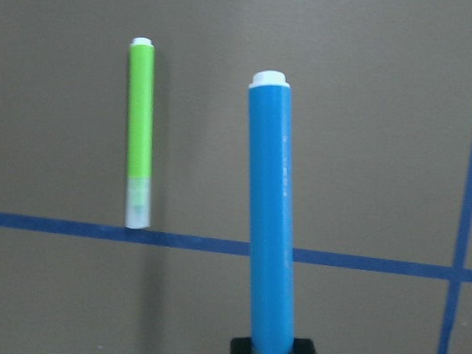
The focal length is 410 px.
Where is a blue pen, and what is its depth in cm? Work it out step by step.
Location: (270, 91)
Edge pixels: (250, 212), (291, 212)
Apparent size = 291 - 250 = 41 px
True size ~ 1.4 cm
Depth = focal length * true size / apparent size = 410 * 1.4 / 41 = 14.0 cm
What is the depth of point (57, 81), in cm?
29.2
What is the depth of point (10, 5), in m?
0.289
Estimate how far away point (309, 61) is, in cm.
31.1
